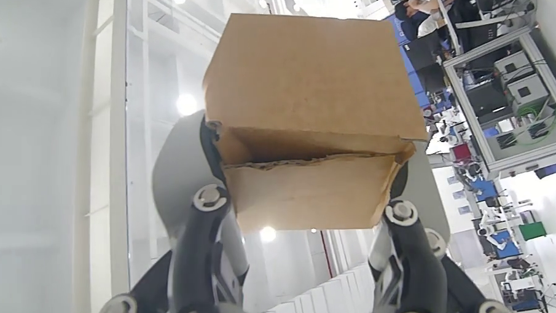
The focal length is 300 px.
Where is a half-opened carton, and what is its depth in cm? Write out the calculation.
Location: (314, 116)
Opposite edges: (209, 123), (422, 118)
Apparent size = sqrt((422 - 209)^2 + (123 - 118)^2) = 213 px
Actual size ≈ 7.4 cm
Depth = focal length * actual size / apparent size = 300 * 7.4 / 213 = 10.4 cm
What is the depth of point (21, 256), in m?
3.80
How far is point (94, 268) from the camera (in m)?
4.30
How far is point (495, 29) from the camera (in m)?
2.98
